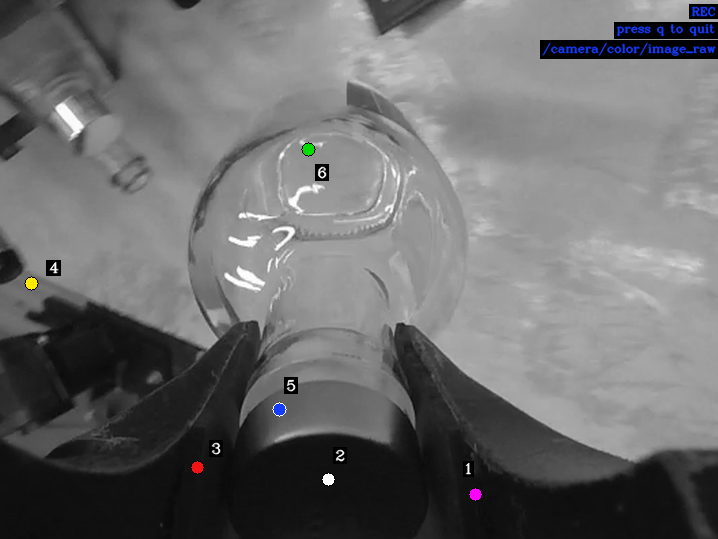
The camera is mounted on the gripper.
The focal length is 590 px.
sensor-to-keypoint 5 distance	96 millimetres.
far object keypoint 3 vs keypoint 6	Keypoint 6.
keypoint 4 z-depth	688 millimetres.
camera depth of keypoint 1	72 millimetres.
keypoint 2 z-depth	92 millimetres.
